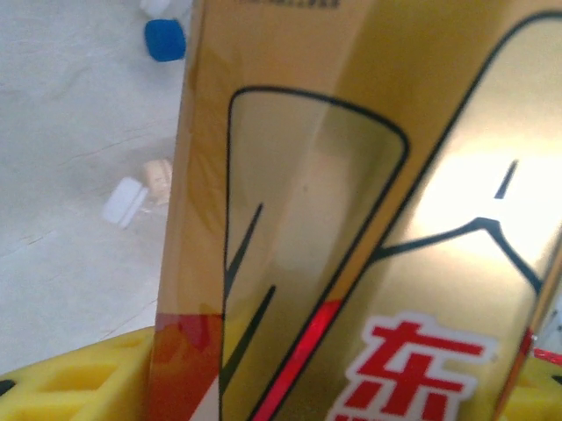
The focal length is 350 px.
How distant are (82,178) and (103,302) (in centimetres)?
9.1

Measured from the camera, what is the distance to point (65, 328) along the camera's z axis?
8.97 inches

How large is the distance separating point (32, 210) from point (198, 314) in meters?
0.23

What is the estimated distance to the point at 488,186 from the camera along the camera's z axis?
48 millimetres

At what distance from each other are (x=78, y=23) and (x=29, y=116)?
0.09 m

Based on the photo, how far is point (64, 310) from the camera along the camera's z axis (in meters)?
0.23

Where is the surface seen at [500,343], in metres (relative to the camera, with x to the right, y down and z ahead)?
(0.033, 0.019, 0.050)

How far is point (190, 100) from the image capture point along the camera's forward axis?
0.06m

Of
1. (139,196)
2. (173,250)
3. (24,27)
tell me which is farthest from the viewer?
(24,27)

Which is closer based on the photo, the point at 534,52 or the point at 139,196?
the point at 534,52

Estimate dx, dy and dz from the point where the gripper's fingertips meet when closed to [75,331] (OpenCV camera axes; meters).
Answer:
(-0.136, 0.046, 0.138)

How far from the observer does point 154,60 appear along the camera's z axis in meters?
0.29

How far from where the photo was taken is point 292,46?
0.06 meters

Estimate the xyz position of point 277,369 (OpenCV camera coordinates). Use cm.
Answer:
(0.0, 2.6, 5.7)

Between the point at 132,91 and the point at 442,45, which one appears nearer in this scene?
the point at 442,45

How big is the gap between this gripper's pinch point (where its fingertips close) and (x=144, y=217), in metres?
0.21

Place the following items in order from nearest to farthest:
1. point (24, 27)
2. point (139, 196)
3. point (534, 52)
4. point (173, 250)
point (534, 52) → point (173, 250) → point (139, 196) → point (24, 27)

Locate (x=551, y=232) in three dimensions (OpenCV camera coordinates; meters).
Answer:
(0.038, 0.003, 0.048)

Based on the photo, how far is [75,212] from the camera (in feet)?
0.80

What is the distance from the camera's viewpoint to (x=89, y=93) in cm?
26.3

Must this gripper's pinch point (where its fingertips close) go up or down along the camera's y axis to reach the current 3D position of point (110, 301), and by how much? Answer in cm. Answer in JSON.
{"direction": "down", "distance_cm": 2.9}

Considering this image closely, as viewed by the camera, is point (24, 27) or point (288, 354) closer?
point (288, 354)

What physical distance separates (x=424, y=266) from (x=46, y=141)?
27.1 centimetres

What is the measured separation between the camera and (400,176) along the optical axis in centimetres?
5.1

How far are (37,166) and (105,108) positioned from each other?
6.6 cm

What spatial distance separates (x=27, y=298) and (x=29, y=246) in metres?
0.03

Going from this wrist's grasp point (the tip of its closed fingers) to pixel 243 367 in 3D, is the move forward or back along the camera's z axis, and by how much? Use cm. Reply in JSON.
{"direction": "back", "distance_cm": 3.5}
